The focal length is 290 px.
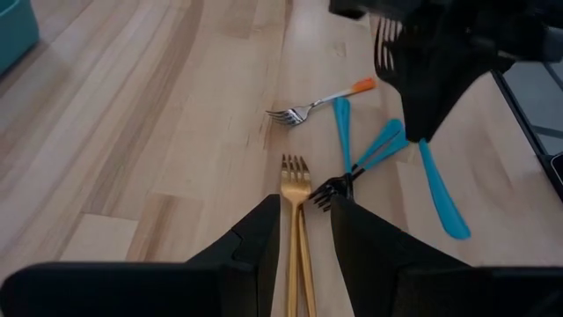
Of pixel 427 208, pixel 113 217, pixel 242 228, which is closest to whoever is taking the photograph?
pixel 242 228

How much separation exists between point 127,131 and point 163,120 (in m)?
0.03

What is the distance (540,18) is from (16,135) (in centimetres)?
41.2

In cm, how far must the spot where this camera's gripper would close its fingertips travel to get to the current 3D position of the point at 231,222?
14.1

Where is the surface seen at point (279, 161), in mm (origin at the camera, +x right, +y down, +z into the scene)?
(-4, 0, 279)

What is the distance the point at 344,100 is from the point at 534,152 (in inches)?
9.96

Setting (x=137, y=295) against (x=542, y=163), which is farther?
(x=542, y=163)

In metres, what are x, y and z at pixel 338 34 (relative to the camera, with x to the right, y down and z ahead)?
(0.083, -0.190, 0.428)

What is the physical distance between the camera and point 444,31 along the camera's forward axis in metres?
0.18

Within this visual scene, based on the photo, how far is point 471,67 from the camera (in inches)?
7.83

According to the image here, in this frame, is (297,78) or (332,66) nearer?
(297,78)

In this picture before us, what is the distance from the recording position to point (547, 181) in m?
0.33

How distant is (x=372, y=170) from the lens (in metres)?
0.29

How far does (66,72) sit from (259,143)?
0.22m

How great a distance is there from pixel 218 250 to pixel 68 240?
0.20 m

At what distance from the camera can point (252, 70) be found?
34.8cm

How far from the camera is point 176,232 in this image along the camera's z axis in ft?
0.73

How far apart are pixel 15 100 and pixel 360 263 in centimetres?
34.0

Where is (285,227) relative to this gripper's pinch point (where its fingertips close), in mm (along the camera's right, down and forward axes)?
(-8, 37, 133)

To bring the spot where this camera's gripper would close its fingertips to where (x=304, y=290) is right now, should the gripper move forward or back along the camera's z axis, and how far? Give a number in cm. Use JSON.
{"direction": "forward", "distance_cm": 10.7}

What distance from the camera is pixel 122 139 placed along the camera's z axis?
0.26 m

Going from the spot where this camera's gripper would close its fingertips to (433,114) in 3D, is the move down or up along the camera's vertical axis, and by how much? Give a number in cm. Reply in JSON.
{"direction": "up", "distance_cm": 5.4}

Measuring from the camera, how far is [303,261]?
226 mm

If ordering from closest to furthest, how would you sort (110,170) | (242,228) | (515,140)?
(242,228), (110,170), (515,140)

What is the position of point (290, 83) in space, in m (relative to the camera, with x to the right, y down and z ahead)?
(0.009, -0.095, 0.348)

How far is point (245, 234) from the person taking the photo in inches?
2.82

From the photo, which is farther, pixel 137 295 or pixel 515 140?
pixel 515 140
